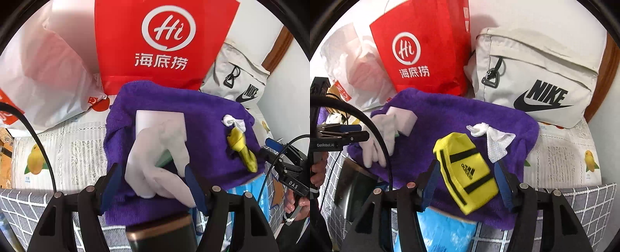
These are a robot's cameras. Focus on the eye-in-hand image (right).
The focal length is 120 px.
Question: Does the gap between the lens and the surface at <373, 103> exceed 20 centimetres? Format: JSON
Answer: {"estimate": true}

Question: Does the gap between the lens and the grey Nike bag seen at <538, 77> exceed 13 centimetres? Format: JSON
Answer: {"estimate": true}

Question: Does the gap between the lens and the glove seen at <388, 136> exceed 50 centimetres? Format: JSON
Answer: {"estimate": false}

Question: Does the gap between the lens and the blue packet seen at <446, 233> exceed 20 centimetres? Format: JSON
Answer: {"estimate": false}

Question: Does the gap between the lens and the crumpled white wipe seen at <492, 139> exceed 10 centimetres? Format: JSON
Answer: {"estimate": true}

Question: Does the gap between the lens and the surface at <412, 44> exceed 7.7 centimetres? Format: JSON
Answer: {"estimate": true}

